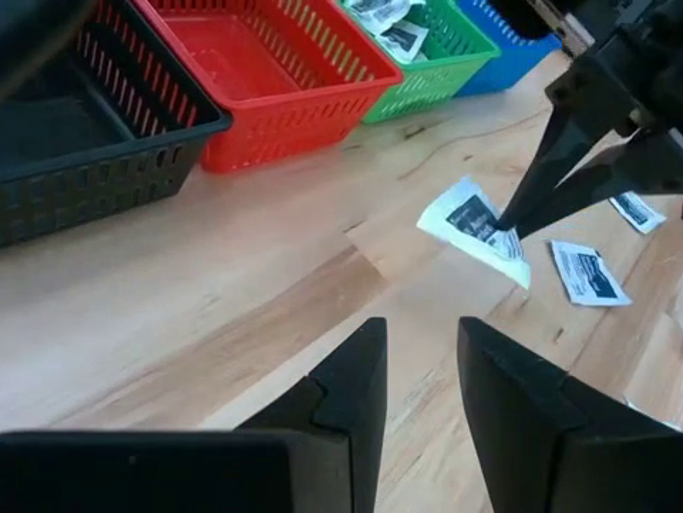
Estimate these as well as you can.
[request] The surface at (251, 292) closer than 40 centimeters to the lens? Yes or no?
[reply] Yes.
[request] how far away is the surface at (666, 190) from the camera in this shot
[reply] 18.4 centimeters, roughly.
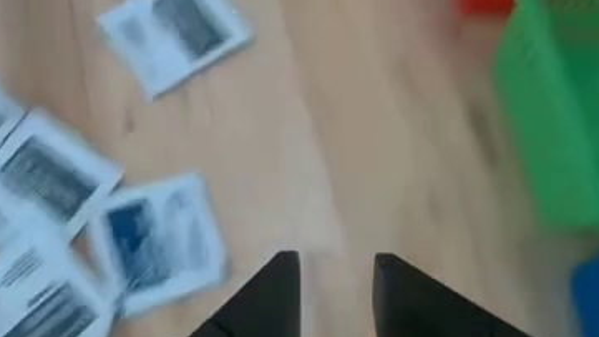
[request] The surface at (118, 226) closer than 50 centimeters to the lens? Yes or no?
[reply] Yes.
[request] how far away is the surface at (158, 269) from the camera in this shot
[reply] 22.3 centimeters, roughly.
